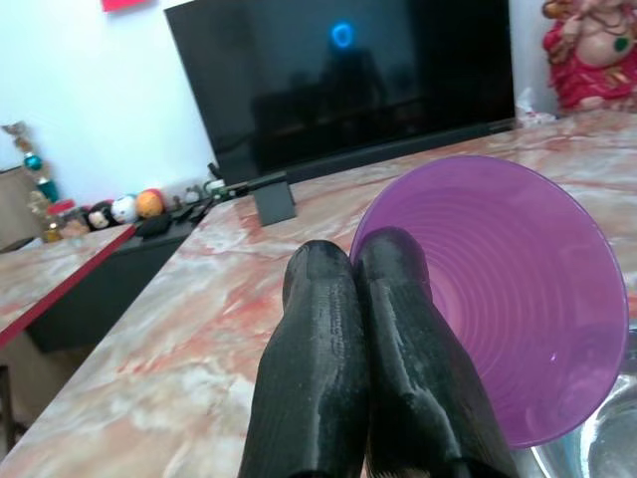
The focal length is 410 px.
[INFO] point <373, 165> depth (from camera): 0.90 meters
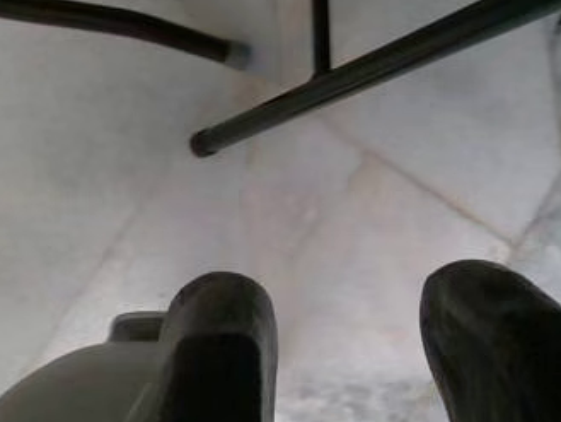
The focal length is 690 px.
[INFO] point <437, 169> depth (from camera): 0.64 meters
